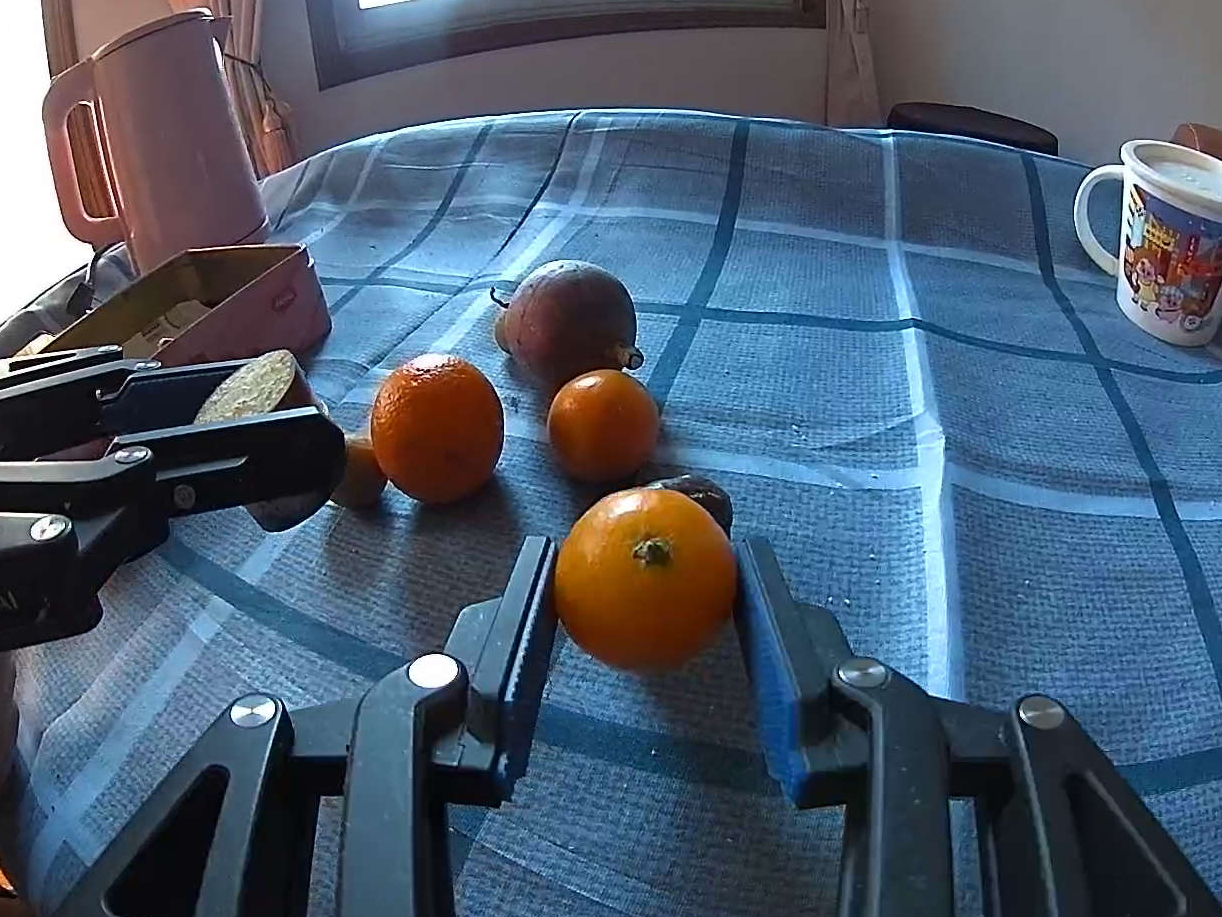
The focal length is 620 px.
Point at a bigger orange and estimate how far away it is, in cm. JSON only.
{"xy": [436, 421], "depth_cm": 17.4}
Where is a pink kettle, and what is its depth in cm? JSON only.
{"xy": [181, 182], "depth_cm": 37.7}
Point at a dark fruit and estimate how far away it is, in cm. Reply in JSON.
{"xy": [564, 326], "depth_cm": 21.3}
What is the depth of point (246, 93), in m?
0.833
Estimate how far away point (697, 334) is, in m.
0.276
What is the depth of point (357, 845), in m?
0.046
